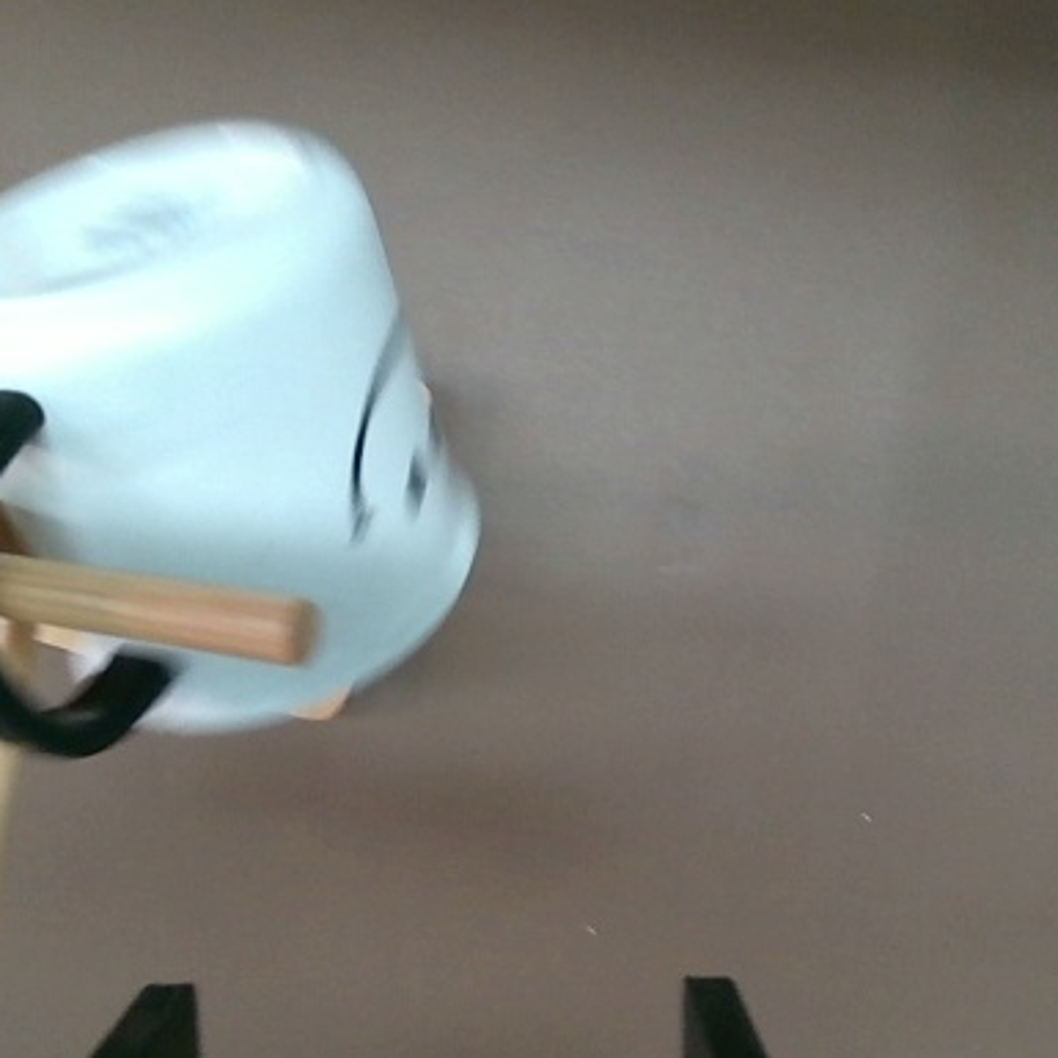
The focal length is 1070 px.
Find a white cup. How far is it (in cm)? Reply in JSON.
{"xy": [188, 295], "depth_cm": 16.9}
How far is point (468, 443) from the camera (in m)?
0.476
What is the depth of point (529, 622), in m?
0.488
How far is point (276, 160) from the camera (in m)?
0.188
